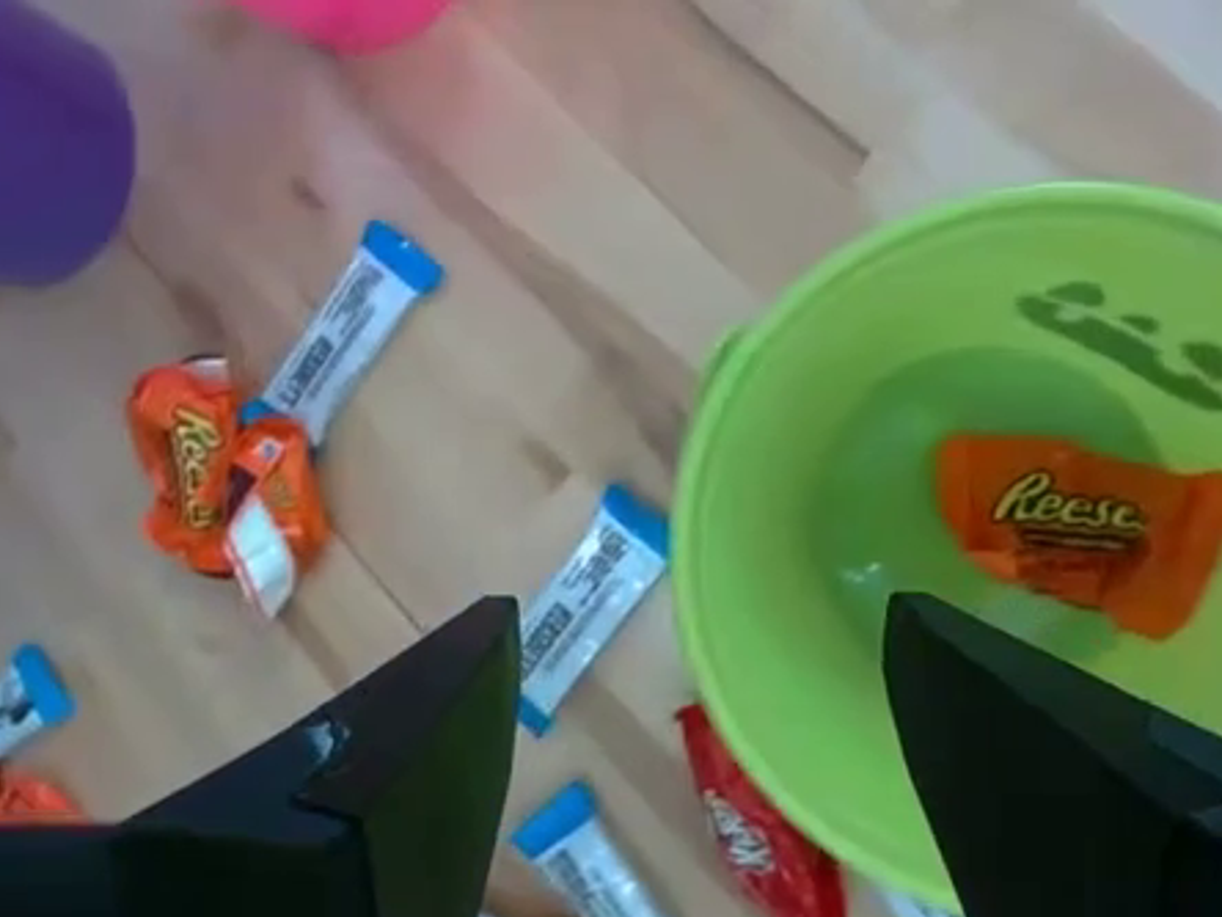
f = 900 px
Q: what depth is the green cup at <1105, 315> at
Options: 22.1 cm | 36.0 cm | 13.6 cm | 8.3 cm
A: 22.1 cm
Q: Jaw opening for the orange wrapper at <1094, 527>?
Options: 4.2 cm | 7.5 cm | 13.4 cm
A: 4.2 cm
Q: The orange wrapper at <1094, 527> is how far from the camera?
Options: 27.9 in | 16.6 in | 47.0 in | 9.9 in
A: 9.9 in
